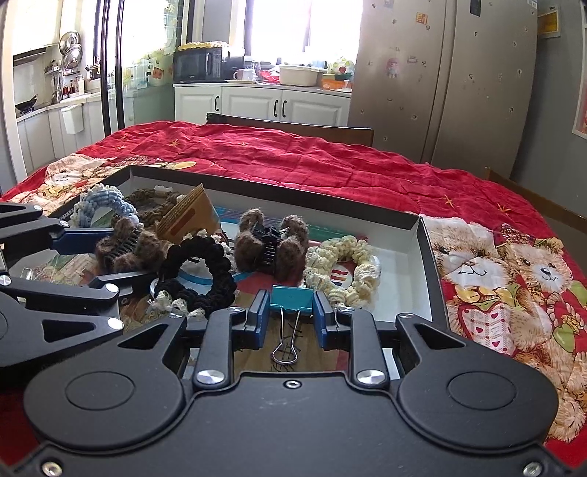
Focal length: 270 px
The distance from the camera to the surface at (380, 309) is 18 cm.
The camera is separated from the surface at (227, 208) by 27 cm.
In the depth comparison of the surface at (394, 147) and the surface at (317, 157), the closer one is the surface at (317, 157).
